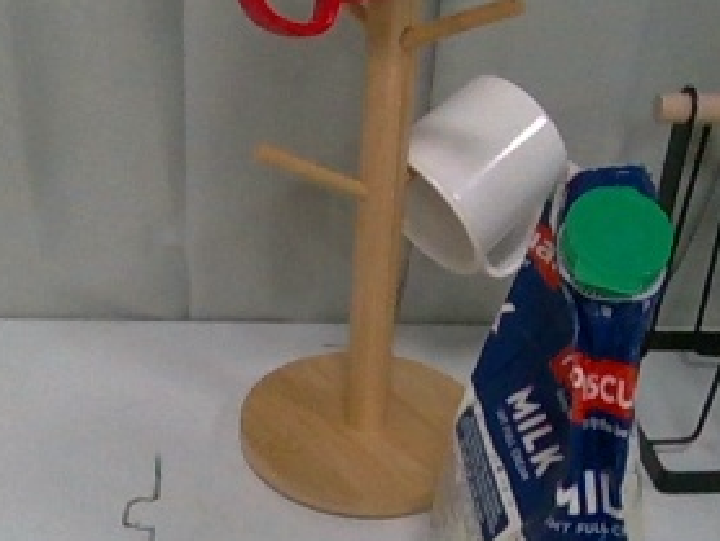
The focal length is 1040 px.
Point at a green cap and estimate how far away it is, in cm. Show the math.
Location: (615, 234)
Edges: (560, 242), (672, 242)
Apparent size = 672 - 560 = 112 px
Physical size ~ 3.1 cm
Distance from the camera = focal length * physical size / apparent size = 1040 * 3.1 / 112 = 28.8 cm
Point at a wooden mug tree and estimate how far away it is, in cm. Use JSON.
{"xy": [343, 428], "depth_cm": 51.7}
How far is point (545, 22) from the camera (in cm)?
49.8
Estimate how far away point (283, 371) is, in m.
0.559
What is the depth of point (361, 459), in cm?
49.7
